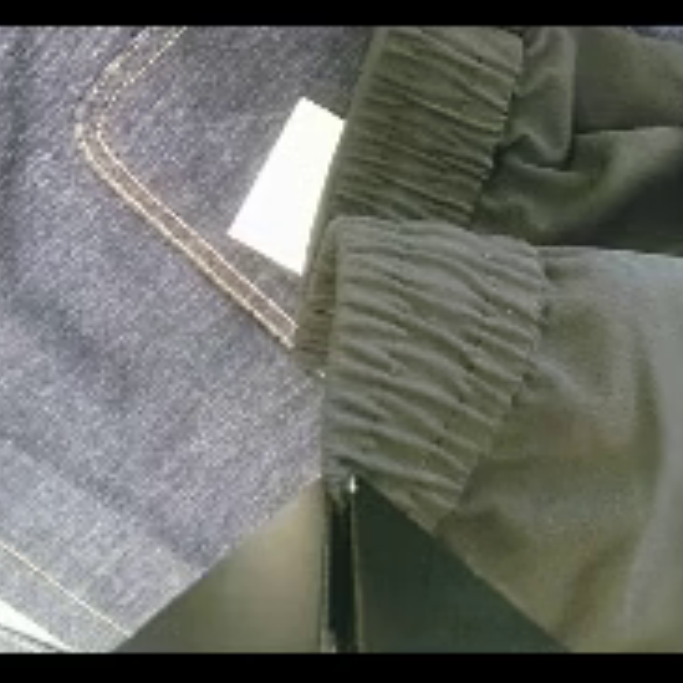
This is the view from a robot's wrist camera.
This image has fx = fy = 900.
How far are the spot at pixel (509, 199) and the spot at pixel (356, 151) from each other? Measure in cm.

5.1 centimetres

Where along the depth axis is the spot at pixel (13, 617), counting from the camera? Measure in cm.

31.1 centimetres

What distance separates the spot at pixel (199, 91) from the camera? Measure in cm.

27.2 centimetres

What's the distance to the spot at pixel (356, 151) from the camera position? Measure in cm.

27.6 centimetres

